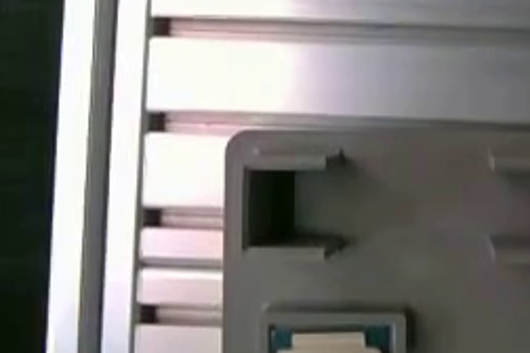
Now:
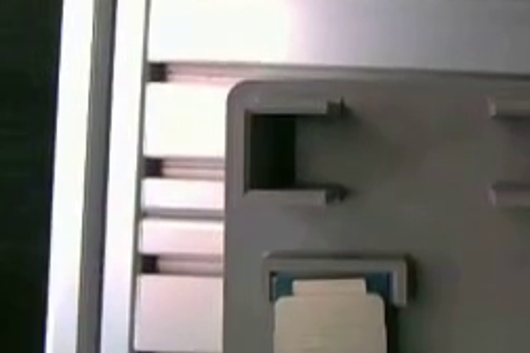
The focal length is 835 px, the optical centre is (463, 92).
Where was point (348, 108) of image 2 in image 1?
[347, 158]
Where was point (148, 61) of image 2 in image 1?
[147, 111]
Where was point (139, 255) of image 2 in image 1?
[138, 304]
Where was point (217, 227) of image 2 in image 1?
[216, 278]
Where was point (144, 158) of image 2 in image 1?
[142, 208]
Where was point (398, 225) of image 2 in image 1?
[397, 276]
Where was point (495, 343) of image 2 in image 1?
out of view
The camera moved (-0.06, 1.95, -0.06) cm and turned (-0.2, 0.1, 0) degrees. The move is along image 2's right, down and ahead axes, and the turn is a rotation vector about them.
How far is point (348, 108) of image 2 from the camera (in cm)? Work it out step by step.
Same point in image 1: (347, 158)
Lens distortion: small
Without the rotation = (347, 158) rotated by (0.2, -0.1, 0) degrees = (346, 155)
Shift in y = 155 − 108 = 47 px
Pixels from centre = 155 − 92 = 63 px
Depth = (focal length × move down − pixels from centre × move ahead) / shift = (835 × 1.95 − 63 × (-0.06)) / 47 = (1628.25 − (-3.78)) / 47 = 1632.03 / 47 = 34.7 cm
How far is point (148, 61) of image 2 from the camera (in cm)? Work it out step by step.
Same point in image 1: (147, 111)
Lens distortion: small
Without the rotation = (147, 111) rotated by (0.2, -0.1, 0) degrees = (145, 108)
Shift in y = 108 − 61 = 47 px
Pixels from centre = 108 − 92 = 16 px
Depth = (focal length × move down − pixels from centre × move ahead) / shift = (835 × 1.95 − 16 × (-0.06)) / 47 = (1628.25 − (-0.96)) / 47 = 1629.21 / 47 = 34.7 cm
